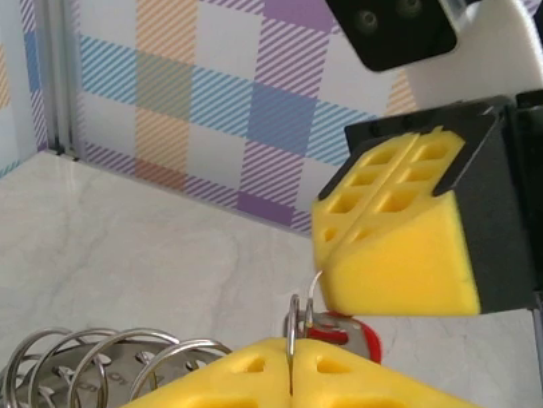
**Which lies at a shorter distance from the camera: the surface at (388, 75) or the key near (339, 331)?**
key near (339, 331)

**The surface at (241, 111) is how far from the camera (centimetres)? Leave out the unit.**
71.9

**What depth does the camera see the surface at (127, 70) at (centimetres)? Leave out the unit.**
74.5

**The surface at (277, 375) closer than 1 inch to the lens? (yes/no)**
No

